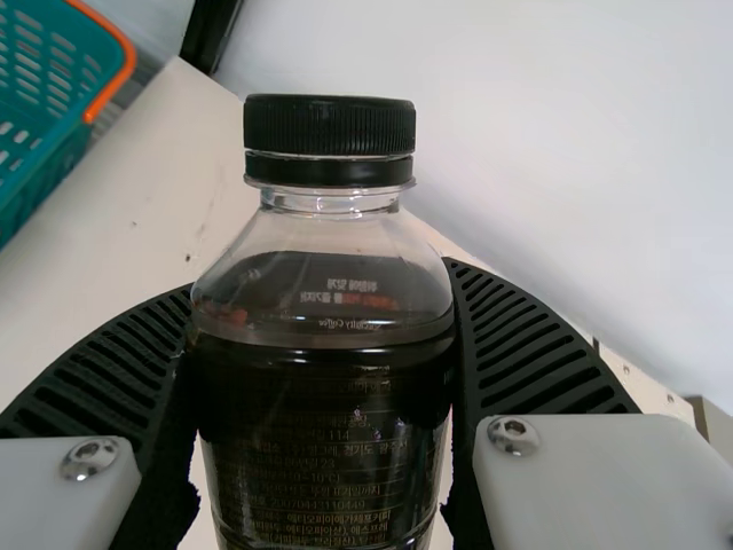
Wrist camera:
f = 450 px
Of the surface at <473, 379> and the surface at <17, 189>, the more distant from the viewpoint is the surface at <17, 189>.
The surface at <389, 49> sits 512 millimetres from the camera.
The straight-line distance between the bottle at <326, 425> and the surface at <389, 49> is 512 millimetres.
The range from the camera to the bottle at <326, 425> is 84 millimetres.
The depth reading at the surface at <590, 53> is 460 millimetres.
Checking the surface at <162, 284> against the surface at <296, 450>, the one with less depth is the surface at <296, 450>.
